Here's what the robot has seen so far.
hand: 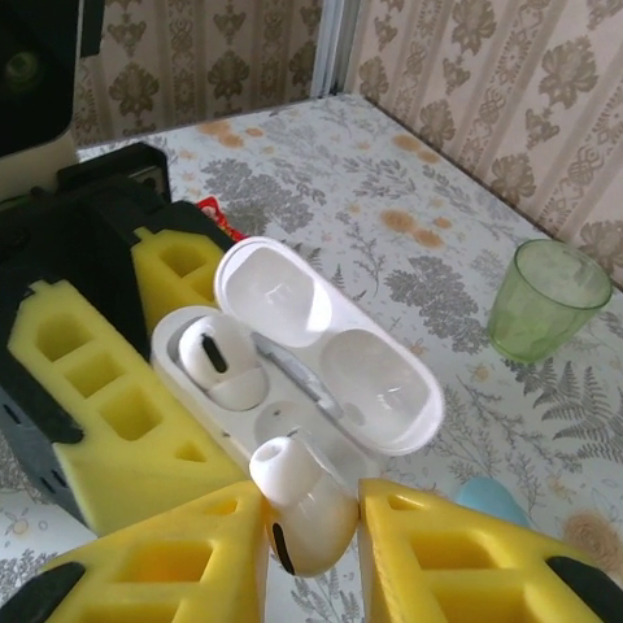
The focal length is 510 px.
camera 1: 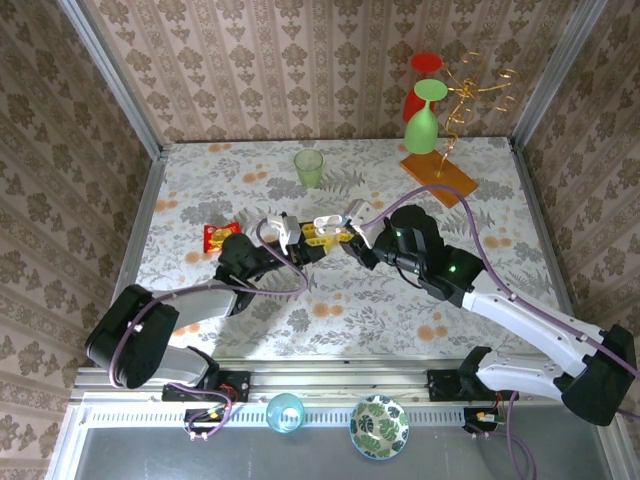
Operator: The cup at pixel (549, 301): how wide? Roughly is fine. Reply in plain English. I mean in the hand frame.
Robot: Somewhere near 3 inches.
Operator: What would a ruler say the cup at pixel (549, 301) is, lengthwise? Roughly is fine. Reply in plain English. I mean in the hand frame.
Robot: I'd guess 4 inches.
